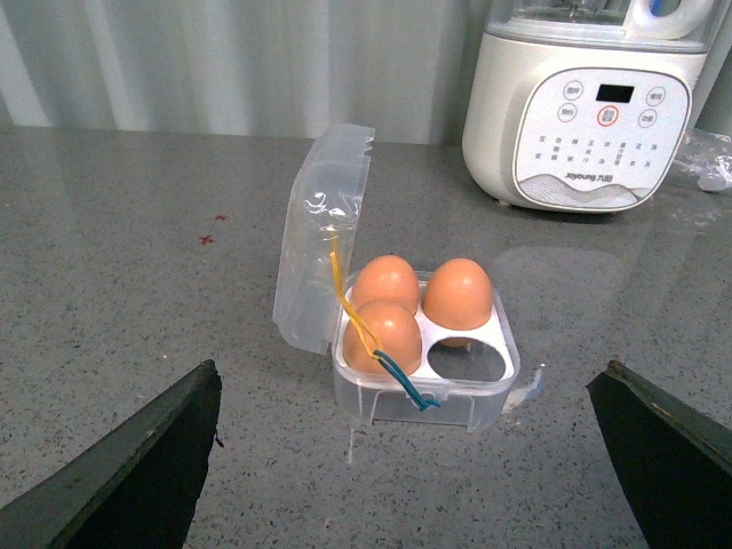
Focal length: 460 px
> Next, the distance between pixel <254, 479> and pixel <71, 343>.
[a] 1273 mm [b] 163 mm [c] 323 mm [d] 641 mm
[b] 163 mm
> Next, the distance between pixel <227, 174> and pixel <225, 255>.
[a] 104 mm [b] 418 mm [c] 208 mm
[c] 208 mm
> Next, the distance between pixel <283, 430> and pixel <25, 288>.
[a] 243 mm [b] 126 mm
[a] 243 mm
